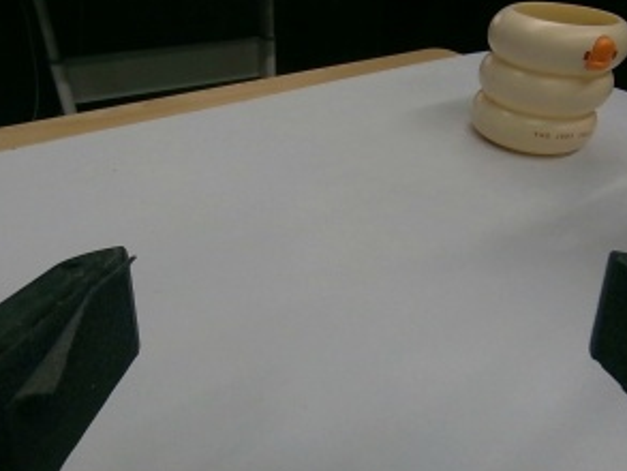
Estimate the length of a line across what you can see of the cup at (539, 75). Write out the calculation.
Real span: about 9.9 cm
Endpoints: (482, 62), (611, 93)
Span in the image = sqrt((611 - 482)^2 + (93 - 62)^2) = 133 px
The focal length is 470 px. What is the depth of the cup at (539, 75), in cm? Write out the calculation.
Distance = focal length * real span / span in the image = 470 * 9.9 / 133 = 35.0 cm
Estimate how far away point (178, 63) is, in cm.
166.8
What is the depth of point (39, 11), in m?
1.337
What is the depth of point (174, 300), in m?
0.236
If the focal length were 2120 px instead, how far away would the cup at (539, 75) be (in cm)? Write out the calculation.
Distance = focal length * real span / span in the image = 2120 * 9.9 / 133 = 157.8 cm
